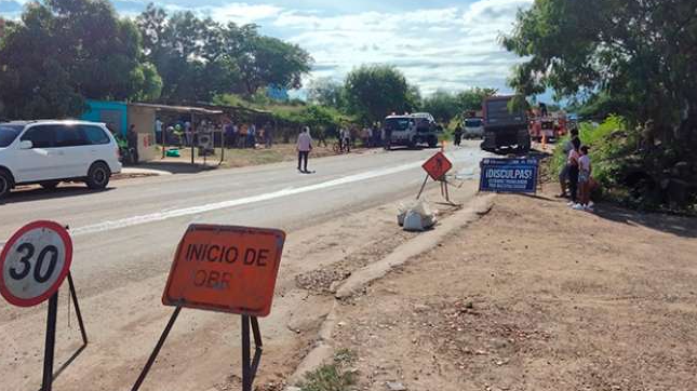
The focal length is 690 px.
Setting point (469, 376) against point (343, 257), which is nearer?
point (469, 376)

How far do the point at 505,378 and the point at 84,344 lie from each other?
339 cm

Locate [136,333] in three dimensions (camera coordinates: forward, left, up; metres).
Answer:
(6.03, 1.85, -1.20)

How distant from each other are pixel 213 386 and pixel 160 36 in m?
58.3

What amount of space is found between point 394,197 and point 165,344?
36.8 feet

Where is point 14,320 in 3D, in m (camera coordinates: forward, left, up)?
(6.28, 3.03, -1.13)

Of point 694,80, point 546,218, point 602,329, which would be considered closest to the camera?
point 602,329

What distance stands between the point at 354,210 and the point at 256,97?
6082 centimetres

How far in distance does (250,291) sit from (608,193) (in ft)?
47.5

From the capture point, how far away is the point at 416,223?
37.4ft

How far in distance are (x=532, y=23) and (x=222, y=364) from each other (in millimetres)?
15380

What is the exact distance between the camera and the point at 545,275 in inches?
309

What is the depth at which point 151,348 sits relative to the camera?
569 cm

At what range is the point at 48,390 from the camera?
4.67 metres

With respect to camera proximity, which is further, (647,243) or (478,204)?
(478,204)

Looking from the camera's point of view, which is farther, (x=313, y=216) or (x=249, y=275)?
(x=313, y=216)

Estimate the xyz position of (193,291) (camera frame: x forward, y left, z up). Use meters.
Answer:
(4.82, 1.08, -0.67)

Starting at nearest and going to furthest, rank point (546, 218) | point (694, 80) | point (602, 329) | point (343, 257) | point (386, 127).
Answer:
point (602, 329)
point (343, 257)
point (546, 218)
point (694, 80)
point (386, 127)

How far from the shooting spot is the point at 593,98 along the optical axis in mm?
19394

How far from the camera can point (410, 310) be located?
21.0ft

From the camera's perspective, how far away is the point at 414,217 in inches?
450

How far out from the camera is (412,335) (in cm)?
569

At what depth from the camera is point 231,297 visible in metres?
4.67
